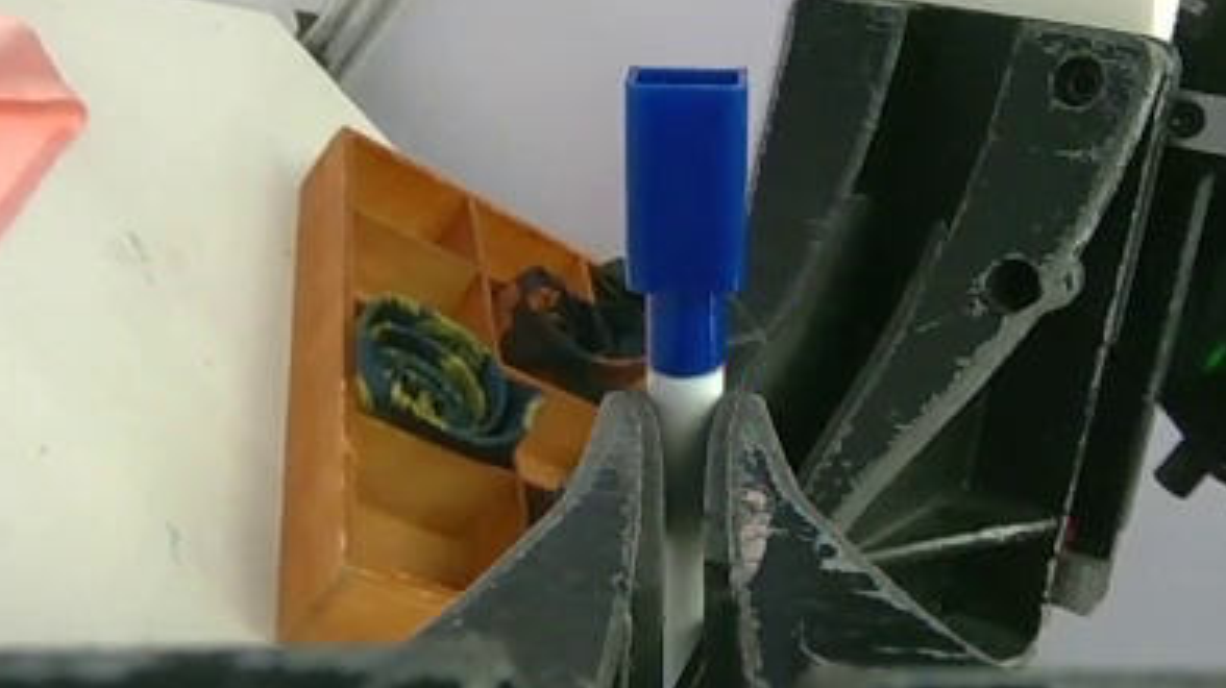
- In the real world, how wide is the small navy-blue plastic pen cap at <680, 111> in cm? Number only.
= 1.3
- How much distance separates the camera from the small navy-blue plastic pen cap at <680, 111> in cm? Number only.
= 12.7
- How far does the small navy-blue plastic pen cap at <680, 111> extend at its longest in cm? Number only.
= 3.3
